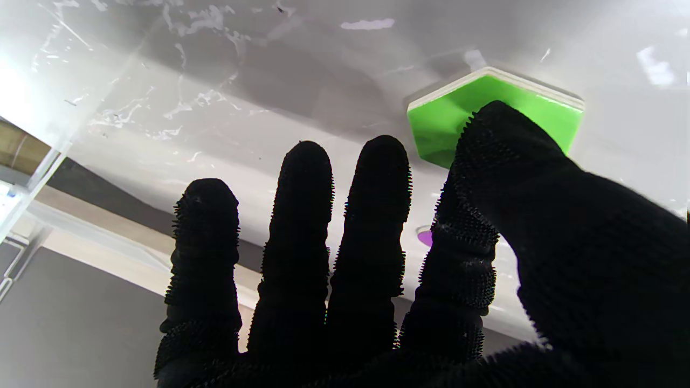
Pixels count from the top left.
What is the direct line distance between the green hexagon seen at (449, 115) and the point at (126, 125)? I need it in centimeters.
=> 21.5 cm
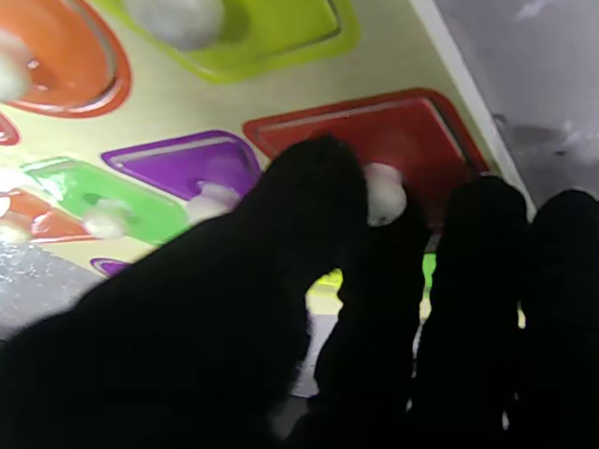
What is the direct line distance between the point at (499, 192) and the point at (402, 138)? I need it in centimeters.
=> 2.4 cm
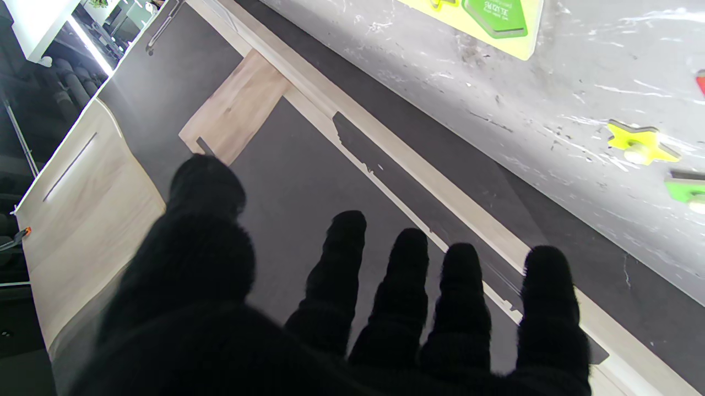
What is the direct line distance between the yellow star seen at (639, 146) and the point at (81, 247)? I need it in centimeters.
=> 97.3 cm
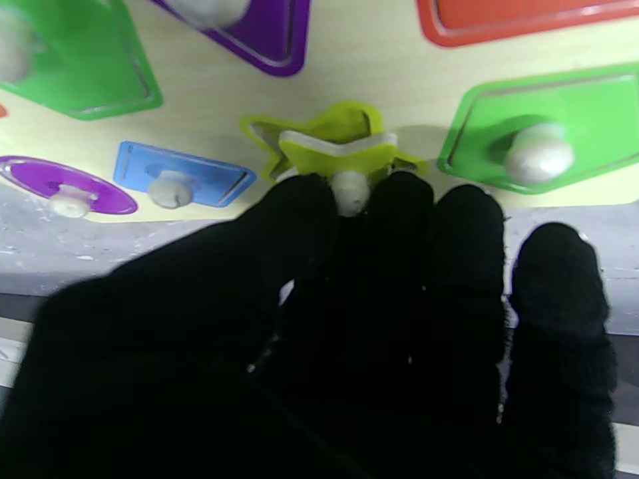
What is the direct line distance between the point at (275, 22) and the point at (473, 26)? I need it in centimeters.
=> 3.5 cm
